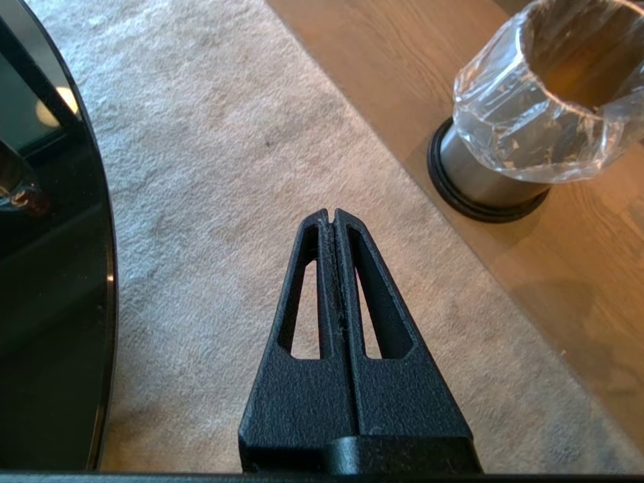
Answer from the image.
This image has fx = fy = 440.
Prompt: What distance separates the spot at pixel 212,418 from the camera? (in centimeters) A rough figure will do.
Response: Around 67 centimeters.

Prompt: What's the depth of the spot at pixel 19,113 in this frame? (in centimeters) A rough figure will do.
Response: Approximately 31 centimeters.

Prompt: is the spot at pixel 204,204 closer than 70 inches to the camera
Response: Yep.

